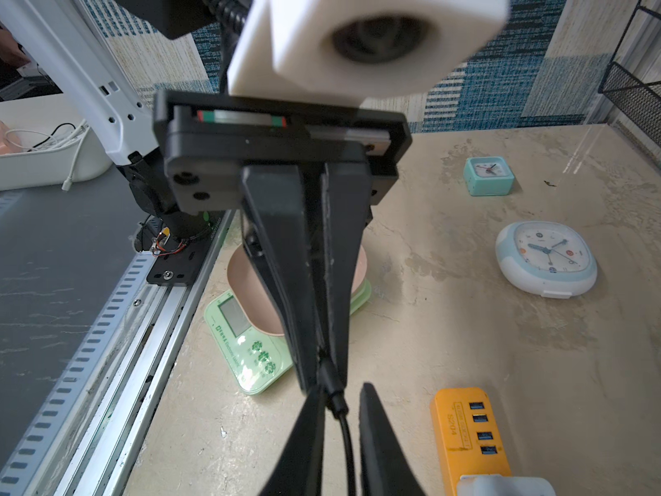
Camera distance of the spot at (x=510, y=52)?
roughly 51.1 cm
Which is nearer to us in this shot, the spot at (x=602, y=36) or the spot at (x=655, y=327)?
the spot at (x=655, y=327)
Check if the spot at (x=457, y=462) is closer to camera than the spot at (x=590, y=231). Yes or no?
yes
What's the camera's distance to the spot at (x=155, y=367)?
roughly 35.3 cm
Estimate depth: the spot at (x=75, y=151).
roughly 54.8 cm
